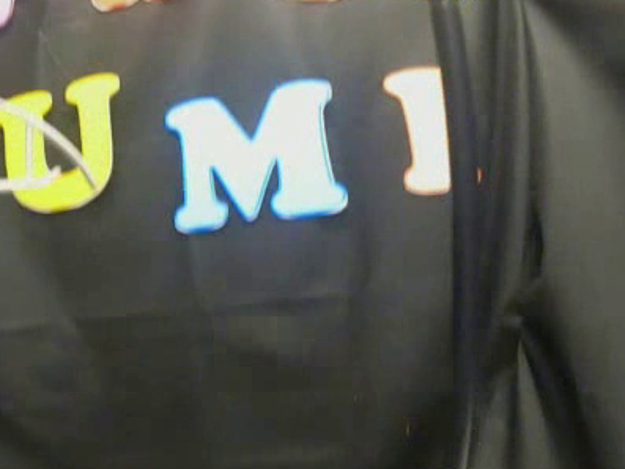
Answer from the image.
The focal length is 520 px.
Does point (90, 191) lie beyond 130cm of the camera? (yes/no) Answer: no
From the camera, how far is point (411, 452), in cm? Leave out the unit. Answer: 107.8
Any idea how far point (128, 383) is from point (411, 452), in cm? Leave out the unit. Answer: 68.3
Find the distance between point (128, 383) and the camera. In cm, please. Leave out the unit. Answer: 98.3
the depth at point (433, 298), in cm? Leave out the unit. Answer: 104.6
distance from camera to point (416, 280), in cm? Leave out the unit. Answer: 104.2
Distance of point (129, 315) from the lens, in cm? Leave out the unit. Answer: 100.3
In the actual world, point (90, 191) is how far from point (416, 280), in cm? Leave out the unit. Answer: 73.5
